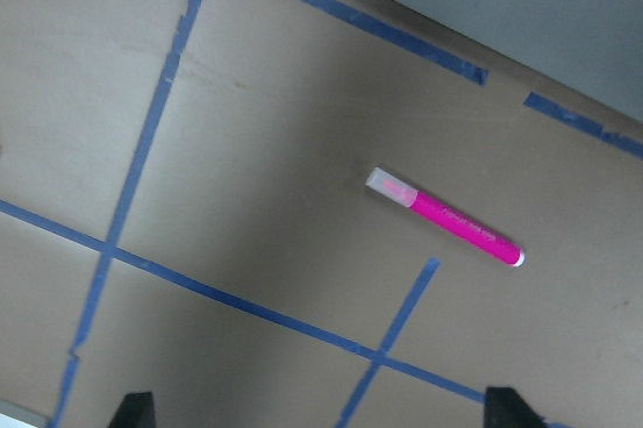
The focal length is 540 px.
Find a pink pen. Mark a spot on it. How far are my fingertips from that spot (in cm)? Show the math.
Where the fingertips would meet: pixel (315, 401), depth ~ 16.0 cm
Pink pen: pixel (408, 197), depth ~ 40.1 cm
Ahead = object depth - fingertip depth = 40.1 - 16.0 = 24.1 cm
Right of the fingertips ~ 8.8 cm
Down from the fingertips ~ -6.6 cm
Distance = sqrt(ahead**2 + right**2 + down**2) = sqrt(24.1**2 + 8.8**2 + (-6.6)**2) = 26.5 cm
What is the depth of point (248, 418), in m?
0.49
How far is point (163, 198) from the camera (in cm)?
42.4
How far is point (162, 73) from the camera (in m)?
0.39
